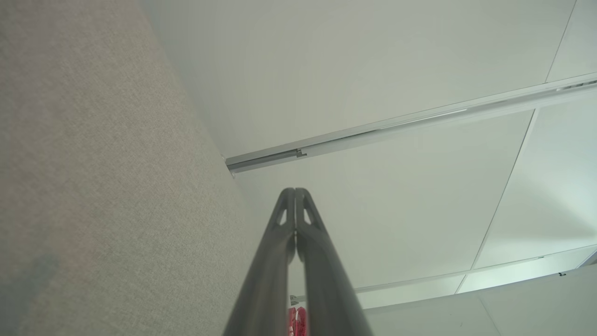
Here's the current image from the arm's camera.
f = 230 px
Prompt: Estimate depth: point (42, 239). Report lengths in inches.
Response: 4.5in

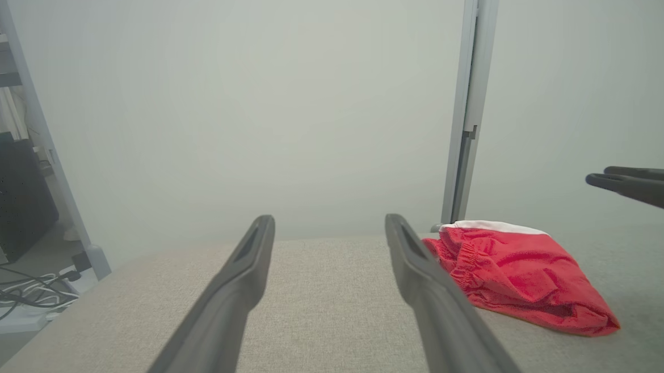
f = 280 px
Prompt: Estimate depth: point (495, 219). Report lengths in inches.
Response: 29.7in

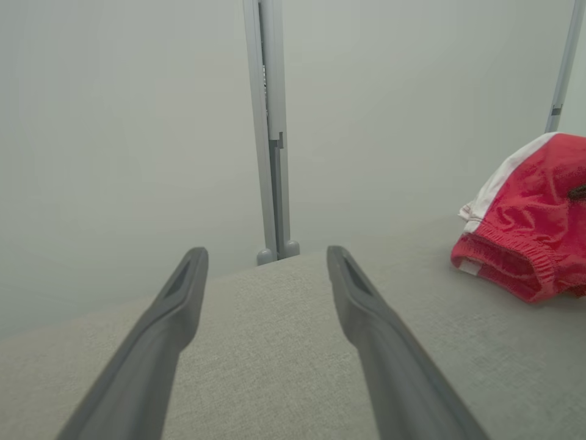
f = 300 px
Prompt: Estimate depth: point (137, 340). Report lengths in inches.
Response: 2.5in

